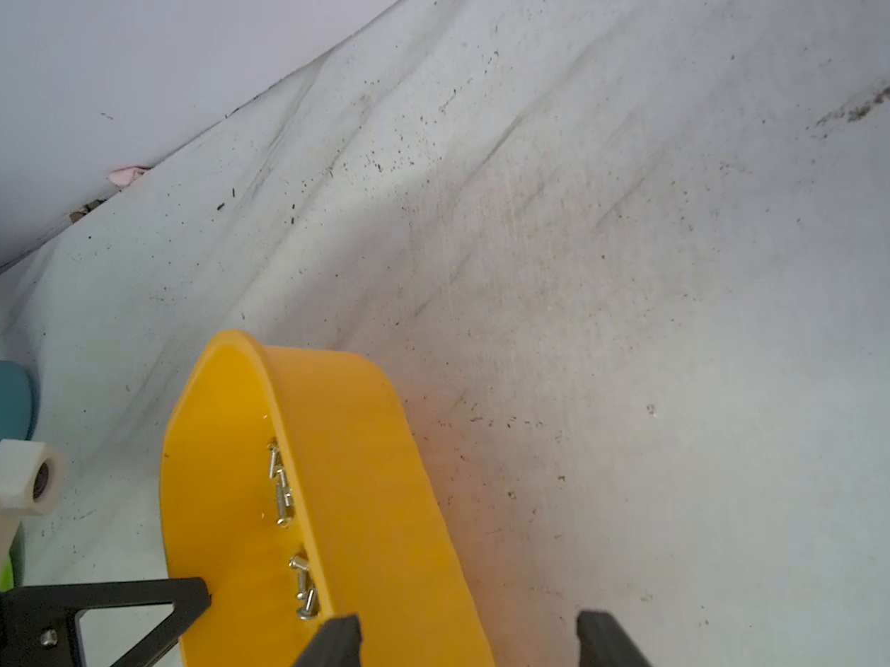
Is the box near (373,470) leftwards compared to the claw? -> yes
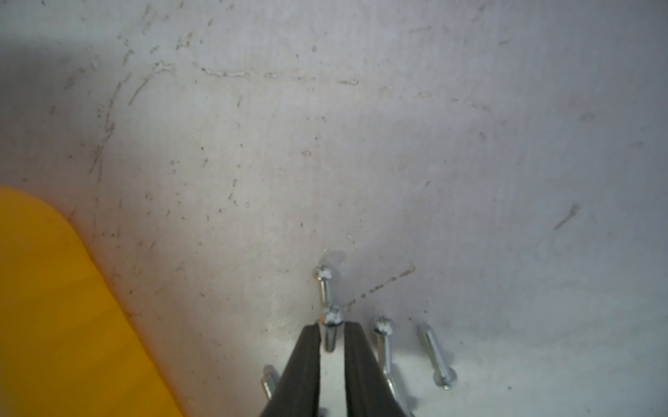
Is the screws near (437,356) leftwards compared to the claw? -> no
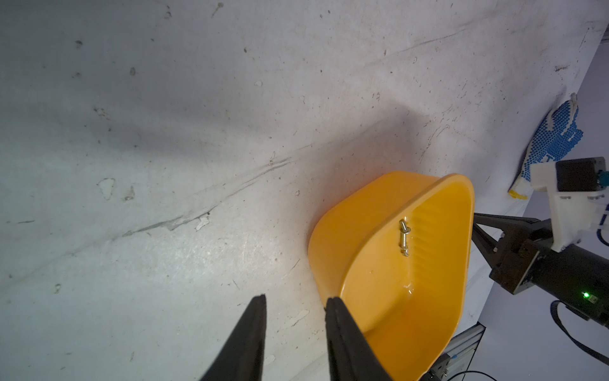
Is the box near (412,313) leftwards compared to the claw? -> no
